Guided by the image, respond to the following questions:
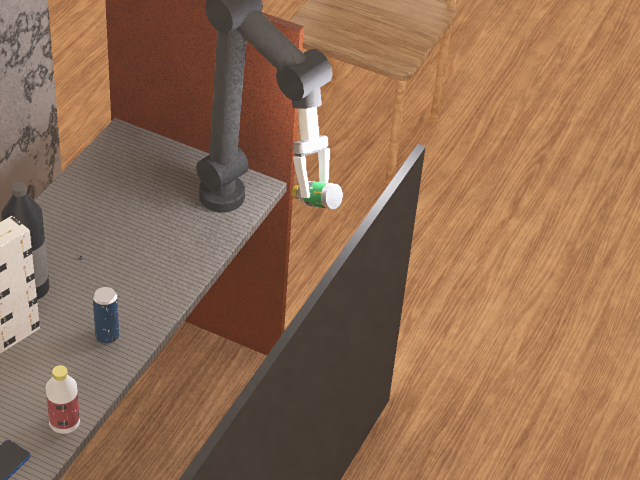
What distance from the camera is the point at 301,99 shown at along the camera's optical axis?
3.291m

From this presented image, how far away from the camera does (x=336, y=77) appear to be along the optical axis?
511.4cm

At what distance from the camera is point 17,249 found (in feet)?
10.194

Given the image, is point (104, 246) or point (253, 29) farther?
point (104, 246)

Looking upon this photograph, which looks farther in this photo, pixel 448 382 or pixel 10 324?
pixel 448 382

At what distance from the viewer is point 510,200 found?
185.60 inches

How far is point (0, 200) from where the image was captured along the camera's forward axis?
12.685ft

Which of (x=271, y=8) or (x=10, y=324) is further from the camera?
(x=271, y=8)

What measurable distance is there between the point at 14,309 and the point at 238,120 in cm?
68.4

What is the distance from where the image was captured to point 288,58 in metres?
3.259

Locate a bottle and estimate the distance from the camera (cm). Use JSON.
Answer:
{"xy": [320, 195], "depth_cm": 332.9}

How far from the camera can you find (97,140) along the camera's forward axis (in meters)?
3.785

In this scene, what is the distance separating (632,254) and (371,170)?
865 millimetres

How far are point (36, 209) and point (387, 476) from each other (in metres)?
1.252

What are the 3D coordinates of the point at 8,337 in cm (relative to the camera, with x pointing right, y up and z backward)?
(-68.1, -21.3, -324.7)

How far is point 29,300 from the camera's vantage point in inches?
127.22

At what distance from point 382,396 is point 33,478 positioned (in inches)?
48.45

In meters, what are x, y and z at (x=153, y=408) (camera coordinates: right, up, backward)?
(-0.451, -0.457, -4.025)
